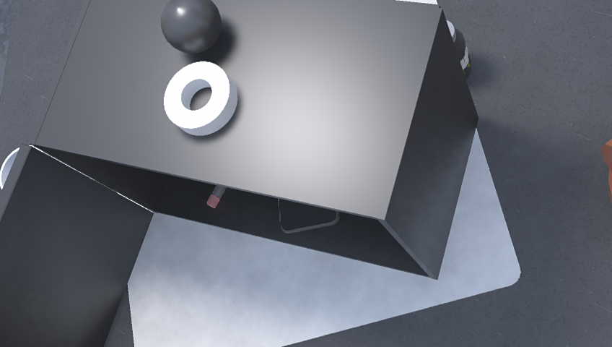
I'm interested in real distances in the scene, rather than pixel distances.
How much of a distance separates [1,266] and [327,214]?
1.184 feet

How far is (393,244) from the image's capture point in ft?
2.957

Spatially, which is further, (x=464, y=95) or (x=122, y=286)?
(x=122, y=286)

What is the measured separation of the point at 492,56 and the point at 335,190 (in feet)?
1.212

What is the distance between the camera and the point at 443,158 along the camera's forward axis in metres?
0.801

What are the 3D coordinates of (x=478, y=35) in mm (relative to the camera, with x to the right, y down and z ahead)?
(210, -168, 960)

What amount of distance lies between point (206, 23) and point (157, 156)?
0.132 metres

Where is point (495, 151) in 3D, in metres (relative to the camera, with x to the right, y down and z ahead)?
(0.217, -0.025, 0.907)

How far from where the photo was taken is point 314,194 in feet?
2.230

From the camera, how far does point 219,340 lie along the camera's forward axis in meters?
0.941

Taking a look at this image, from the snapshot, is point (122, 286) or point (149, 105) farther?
point (122, 286)

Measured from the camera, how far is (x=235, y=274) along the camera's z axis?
961mm

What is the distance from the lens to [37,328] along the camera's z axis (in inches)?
34.05

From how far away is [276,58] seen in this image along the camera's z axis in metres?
0.736

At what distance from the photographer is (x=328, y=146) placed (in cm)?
69.0

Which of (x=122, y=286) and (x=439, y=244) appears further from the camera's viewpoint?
(x=122, y=286)

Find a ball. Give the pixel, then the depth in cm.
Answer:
(190, 24), 71.8 cm

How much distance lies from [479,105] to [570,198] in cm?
15.3
